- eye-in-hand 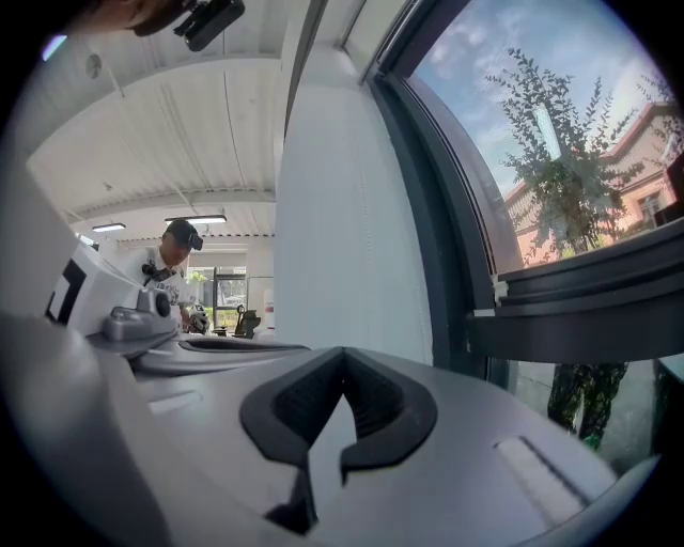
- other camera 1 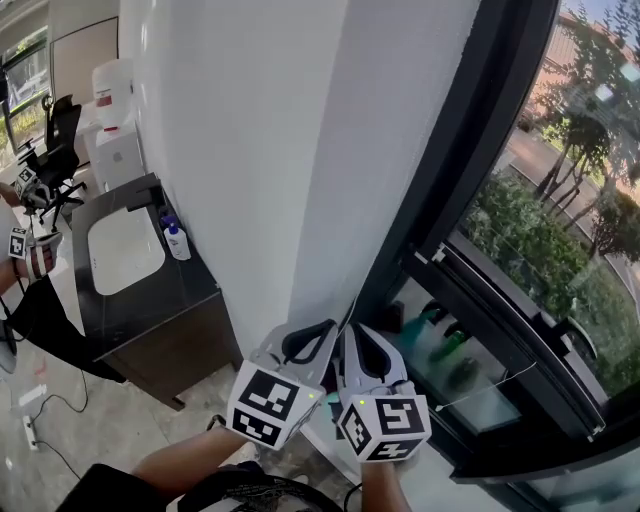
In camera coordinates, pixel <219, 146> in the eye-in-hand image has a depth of 4.3 ft.
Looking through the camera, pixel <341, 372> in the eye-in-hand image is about 0.3 ft away.
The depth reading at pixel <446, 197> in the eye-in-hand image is 0.8 ft.
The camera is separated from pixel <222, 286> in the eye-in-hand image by 11.6 ft.
